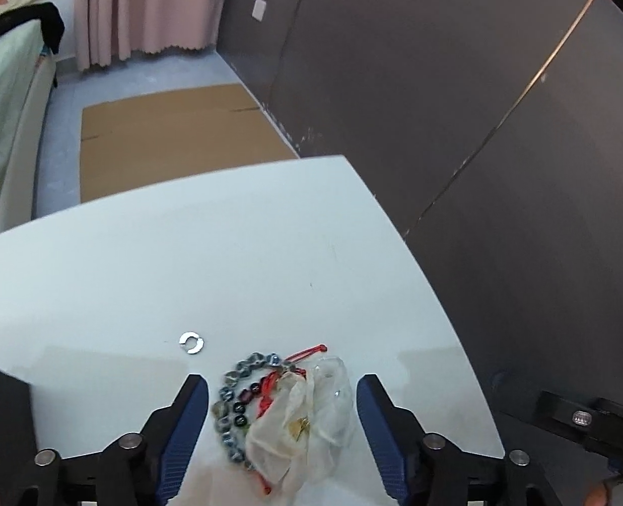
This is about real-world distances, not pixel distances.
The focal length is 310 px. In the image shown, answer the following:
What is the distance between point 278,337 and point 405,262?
13.5 centimetres

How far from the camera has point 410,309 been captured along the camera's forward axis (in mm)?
243

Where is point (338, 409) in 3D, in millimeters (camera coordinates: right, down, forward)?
(17, 89, 163)

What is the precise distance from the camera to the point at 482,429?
0.202 meters

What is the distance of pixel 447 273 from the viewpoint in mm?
641

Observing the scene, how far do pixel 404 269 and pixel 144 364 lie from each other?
0.217 metres

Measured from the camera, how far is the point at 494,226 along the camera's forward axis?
1.709 ft

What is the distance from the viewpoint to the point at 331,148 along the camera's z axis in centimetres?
88.4

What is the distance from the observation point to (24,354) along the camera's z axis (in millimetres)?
130

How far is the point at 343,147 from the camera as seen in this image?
0.840 meters

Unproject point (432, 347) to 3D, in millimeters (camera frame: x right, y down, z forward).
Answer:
(100, 73, 230)

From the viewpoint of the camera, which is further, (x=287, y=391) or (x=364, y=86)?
(x=364, y=86)

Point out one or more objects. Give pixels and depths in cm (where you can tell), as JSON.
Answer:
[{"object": "white table", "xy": [127, 276], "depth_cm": 18.7}, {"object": "dark wall", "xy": [454, 74], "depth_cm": 49.9}, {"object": "sheer white pouch", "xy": [308, 428], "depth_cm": 14.6}, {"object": "dark beaded bracelet", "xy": [234, 392]}, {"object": "small silver ring", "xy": [192, 343]}, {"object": "red cord", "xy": [308, 352]}]

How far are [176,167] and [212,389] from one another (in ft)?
2.755

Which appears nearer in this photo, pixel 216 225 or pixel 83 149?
pixel 216 225

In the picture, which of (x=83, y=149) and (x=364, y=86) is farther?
(x=83, y=149)

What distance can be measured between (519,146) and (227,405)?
1.894 ft

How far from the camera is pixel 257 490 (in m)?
0.140
